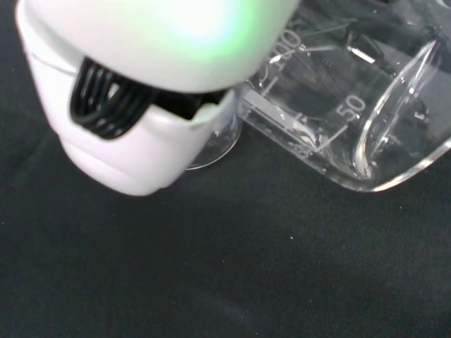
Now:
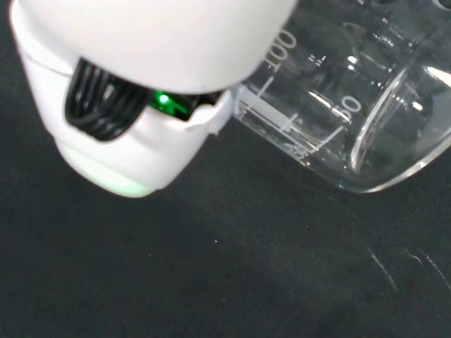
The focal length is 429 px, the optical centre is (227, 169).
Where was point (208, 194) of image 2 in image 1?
[277, 200]
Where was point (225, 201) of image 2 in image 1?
[297, 204]
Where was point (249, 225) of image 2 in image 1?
[329, 226]
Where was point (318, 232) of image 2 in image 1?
[418, 221]
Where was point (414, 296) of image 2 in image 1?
out of view
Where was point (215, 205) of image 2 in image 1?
[287, 210]
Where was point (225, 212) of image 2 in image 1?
[299, 215]
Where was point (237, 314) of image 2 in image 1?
[331, 328]
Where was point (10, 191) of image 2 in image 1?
[90, 228]
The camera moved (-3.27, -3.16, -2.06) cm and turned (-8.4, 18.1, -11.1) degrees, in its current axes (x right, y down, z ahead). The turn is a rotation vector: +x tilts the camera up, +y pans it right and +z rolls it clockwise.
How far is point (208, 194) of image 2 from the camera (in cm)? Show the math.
In image 1: (277, 200)
Lens distortion: small
Corrected for the turn = (277, 200) rotated by (8.4, -18.1, 11.1) degrees = (140, 133)
Shift in x = 140 - 208 = -68 px
Pixels from centre = 140 - 227 = -87 px
Depth = (focal length * move right - pixels from centre * move ahead) / shift = (429 * (-3.27) - (-87) * (-2.06)) / (-68) = (-1402.83 - 179.22) / (-68) = -1582.05 / (-68) = 23.3 cm
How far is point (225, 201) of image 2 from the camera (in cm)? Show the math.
In image 1: (297, 204)
Lens distortion: small
Corrected for the turn = (297, 204) rotated by (8.4, -18.1, 11.1) degrees = (159, 140)
Shift in x = 159 - 225 = -66 px
Pixels from centre = 159 - 227 = -68 px
Depth = (focal length * move right - pixels from centre * move ahead) / shift = (429 * (-3.27) - (-68) * (-2.06)) / (-66) = (-1402.83 - 140.08) / (-66) = -1542.91 / (-66) = 23.4 cm
